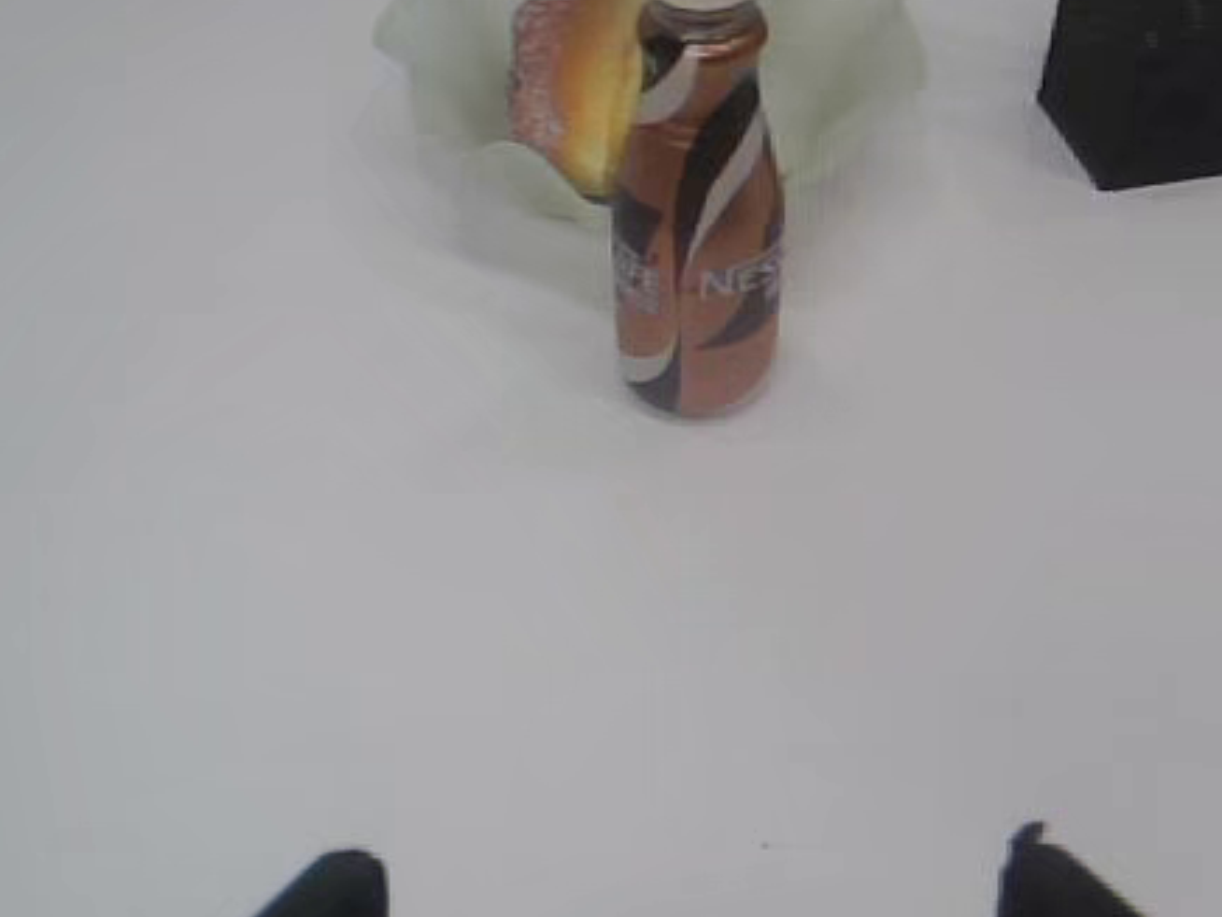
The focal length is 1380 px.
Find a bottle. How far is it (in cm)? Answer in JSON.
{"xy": [699, 194], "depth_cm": 42.4}
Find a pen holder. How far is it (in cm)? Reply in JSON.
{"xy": [1172, 46], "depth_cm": 53.4}
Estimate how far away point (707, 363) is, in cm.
47.1
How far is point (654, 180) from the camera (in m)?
0.425
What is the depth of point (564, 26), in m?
0.541
